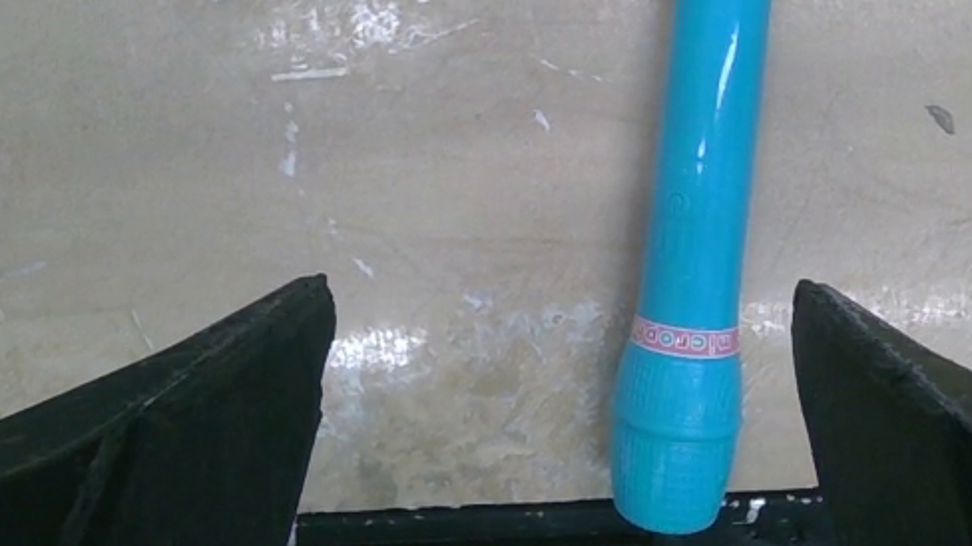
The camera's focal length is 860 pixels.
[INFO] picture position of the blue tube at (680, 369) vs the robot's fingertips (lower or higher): lower
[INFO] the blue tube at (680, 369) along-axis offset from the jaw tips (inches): 2.1
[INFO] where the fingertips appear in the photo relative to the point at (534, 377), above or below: above
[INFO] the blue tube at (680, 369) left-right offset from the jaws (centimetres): right: 3.1
